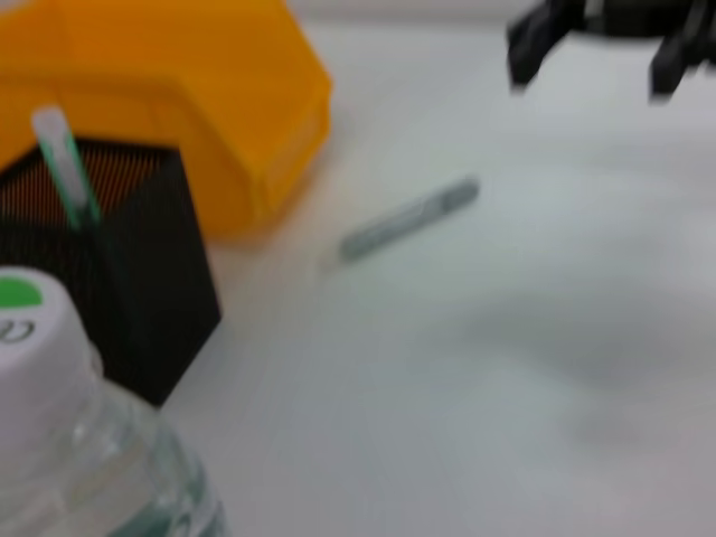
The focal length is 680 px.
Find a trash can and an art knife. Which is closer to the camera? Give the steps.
Trash can: at (168, 90), depth ≈ 36.5 cm
Art knife: at (410, 218), depth ≈ 42.9 cm
Comparison: 36.5 < 42.9
Answer: trash can
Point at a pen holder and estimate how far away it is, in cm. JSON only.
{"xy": [123, 256], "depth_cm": 28.3}
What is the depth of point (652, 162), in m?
0.486
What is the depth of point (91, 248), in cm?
26.7
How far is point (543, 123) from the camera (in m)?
0.543
